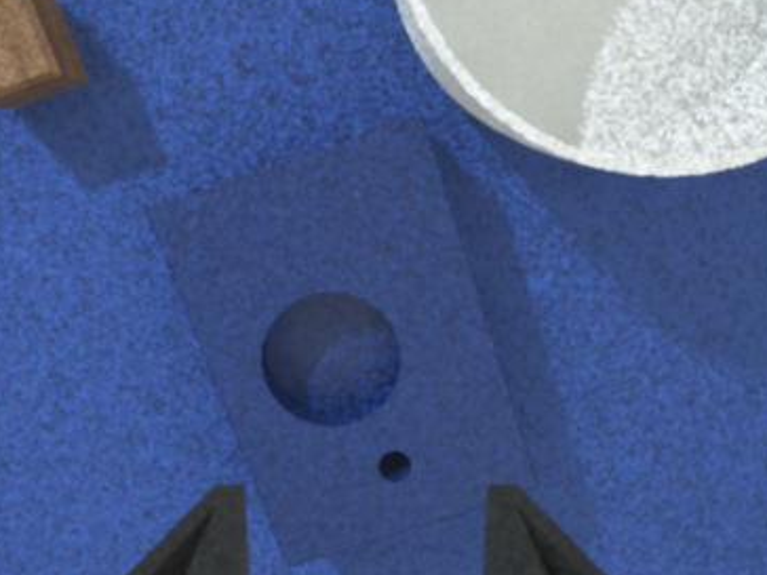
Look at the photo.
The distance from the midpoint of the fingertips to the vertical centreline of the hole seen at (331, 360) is 8 millimeters.
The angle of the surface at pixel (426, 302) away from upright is 90°.
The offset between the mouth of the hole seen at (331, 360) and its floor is 9 millimeters.
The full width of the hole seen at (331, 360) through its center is 27 millimeters.
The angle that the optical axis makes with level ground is 79°.
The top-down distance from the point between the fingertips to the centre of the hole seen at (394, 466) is 18 millimeters.
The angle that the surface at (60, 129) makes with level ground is 0°.
